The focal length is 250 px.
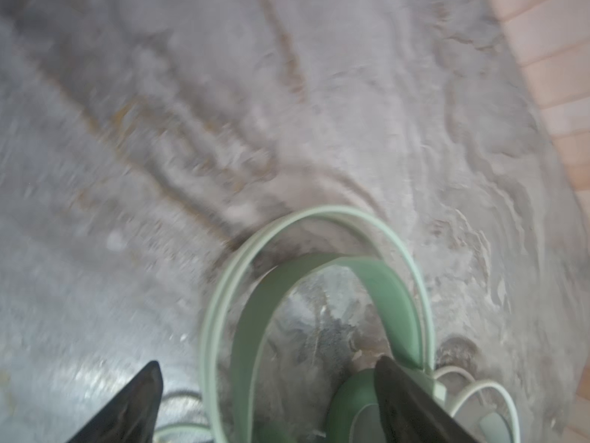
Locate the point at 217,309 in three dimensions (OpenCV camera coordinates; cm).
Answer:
(-5.4, 5.7, 16.7)

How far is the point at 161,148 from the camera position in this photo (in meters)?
0.144

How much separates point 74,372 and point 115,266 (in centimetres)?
5.9

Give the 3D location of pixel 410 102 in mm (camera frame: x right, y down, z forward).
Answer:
(105, -102, 249)

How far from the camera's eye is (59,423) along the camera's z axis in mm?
125

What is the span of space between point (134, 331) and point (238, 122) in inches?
5.47

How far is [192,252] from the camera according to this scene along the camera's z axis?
15.7 centimetres

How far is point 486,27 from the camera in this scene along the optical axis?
301mm

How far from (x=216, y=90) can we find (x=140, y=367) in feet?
0.555

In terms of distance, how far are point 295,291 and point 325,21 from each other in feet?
0.633

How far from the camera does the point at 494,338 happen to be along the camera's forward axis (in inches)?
14.34

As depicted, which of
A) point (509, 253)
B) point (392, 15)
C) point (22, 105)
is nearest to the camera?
point (22, 105)

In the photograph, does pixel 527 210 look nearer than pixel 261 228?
No

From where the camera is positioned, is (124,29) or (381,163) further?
(381,163)

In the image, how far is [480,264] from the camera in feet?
1.086

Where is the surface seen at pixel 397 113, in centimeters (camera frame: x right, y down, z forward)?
(9.1, -9.0, 24.2)

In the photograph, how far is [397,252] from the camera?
0.254 meters

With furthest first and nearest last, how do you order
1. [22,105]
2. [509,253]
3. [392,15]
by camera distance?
1. [509,253]
2. [392,15]
3. [22,105]

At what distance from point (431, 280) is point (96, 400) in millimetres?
302

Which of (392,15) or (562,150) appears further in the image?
(562,150)

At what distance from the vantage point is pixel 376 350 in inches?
9.82

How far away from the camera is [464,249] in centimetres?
31.1

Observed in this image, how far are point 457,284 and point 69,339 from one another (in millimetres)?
361
